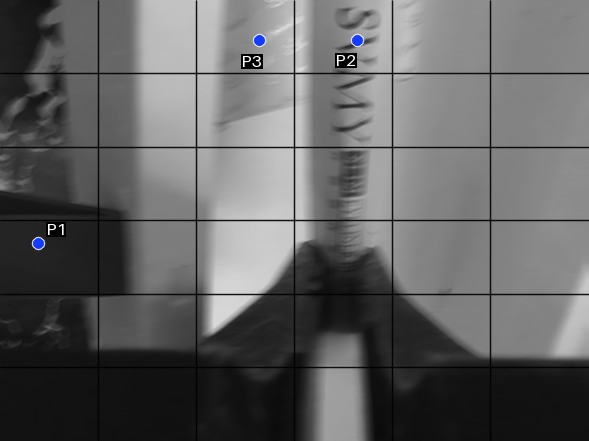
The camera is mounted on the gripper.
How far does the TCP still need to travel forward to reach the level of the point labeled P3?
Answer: ~4.4 centimetres
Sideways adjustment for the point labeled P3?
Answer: left: 2.2 centimetres
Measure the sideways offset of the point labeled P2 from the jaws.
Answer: right: 0.4 centimetres
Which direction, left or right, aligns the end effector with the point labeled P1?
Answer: left
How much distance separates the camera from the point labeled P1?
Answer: ~10.7 centimetres
